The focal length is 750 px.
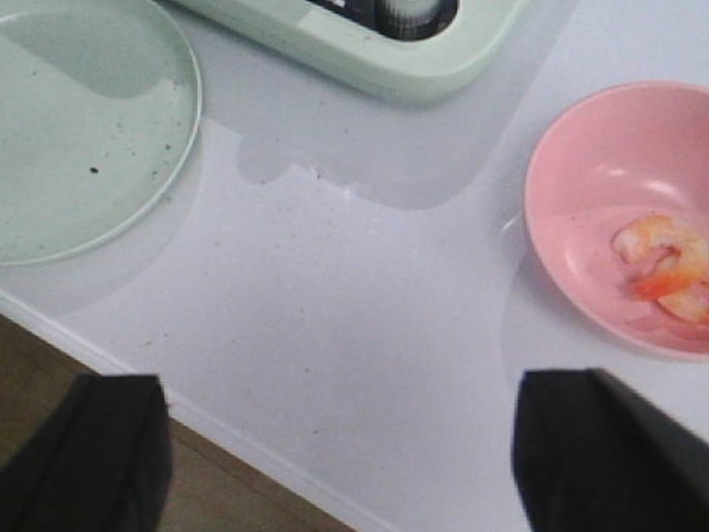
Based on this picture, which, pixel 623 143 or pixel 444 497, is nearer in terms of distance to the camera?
pixel 444 497

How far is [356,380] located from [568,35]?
0.242m

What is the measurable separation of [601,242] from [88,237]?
260mm

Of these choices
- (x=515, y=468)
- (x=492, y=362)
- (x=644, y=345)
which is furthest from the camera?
(x=492, y=362)

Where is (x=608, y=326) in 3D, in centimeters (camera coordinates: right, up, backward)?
(10.4, -2.4, -31.4)

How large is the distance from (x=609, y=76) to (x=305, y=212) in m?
0.194

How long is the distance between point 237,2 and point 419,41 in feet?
0.318

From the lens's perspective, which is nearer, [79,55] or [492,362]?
[492,362]

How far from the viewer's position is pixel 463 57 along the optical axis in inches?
14.43

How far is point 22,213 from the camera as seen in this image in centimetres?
39.0

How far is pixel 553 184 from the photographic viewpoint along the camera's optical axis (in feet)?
1.201

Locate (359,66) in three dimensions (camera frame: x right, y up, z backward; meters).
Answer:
(0.002, 0.101, -0.372)

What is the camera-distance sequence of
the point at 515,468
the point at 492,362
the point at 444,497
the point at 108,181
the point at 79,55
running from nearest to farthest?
the point at 515,468
the point at 444,497
the point at 492,362
the point at 108,181
the point at 79,55

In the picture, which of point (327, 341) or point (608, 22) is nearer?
point (327, 341)

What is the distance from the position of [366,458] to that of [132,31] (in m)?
0.278

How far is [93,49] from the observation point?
16.93 inches

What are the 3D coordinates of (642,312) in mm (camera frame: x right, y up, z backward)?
(138, -22, -368)

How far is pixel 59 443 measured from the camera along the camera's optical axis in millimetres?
101

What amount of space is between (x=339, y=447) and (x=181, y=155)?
0.170m

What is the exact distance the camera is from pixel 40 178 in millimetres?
398

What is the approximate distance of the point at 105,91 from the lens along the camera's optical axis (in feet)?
1.376

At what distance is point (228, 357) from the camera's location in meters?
0.369

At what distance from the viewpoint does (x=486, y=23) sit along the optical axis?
1.224 ft
